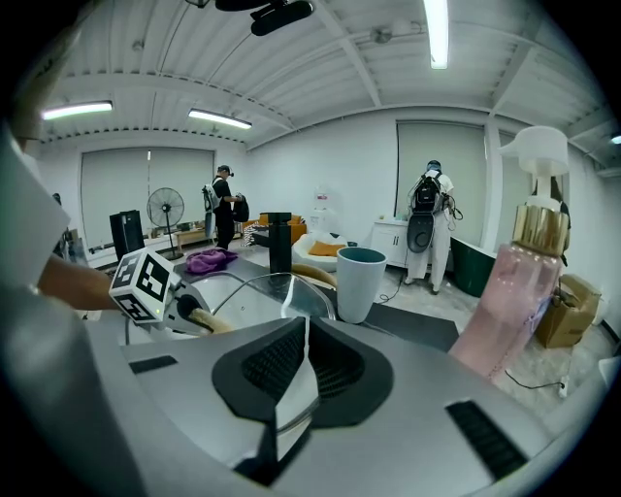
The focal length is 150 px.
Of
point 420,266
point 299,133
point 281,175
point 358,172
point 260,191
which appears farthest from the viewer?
point 260,191

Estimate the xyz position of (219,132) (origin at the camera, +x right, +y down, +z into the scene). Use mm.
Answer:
(-2355, -2925, 2853)

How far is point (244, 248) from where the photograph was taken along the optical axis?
3.27 meters

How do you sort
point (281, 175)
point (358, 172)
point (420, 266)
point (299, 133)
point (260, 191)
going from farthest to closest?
point (260, 191), point (281, 175), point (299, 133), point (358, 172), point (420, 266)

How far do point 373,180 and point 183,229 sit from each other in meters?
4.44

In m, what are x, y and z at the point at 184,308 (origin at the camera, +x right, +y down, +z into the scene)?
(-0.242, 0.120, 0.216)

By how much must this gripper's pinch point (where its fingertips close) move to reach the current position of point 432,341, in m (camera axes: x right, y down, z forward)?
(0.208, 0.105, 0.068)

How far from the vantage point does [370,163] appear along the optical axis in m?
2.30

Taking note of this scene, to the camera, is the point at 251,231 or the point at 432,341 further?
the point at 251,231

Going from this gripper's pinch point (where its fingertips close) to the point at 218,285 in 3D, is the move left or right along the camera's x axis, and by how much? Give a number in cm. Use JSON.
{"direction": "left", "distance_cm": 24.7}

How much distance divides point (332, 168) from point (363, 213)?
1087 mm

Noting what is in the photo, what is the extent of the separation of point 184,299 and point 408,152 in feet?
10.06

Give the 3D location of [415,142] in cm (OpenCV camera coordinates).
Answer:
(176.4, -174.5, 184.6)

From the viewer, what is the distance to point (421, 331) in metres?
0.20

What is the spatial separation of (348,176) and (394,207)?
100.8 cm

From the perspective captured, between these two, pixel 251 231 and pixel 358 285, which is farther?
pixel 251 231

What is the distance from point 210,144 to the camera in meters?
3.03

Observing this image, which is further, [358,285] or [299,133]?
[299,133]

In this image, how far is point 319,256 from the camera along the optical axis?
222.0 cm

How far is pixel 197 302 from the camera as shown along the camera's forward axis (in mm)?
235

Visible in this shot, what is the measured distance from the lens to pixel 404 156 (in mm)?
2014

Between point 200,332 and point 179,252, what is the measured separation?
11.963ft

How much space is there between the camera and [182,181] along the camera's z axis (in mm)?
2928

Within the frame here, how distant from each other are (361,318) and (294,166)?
355.1 cm

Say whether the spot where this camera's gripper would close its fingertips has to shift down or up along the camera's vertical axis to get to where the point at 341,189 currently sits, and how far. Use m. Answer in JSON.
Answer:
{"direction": "up", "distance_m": 1.133}

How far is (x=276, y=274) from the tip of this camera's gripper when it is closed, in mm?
249

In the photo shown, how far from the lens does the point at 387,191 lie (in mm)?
2256
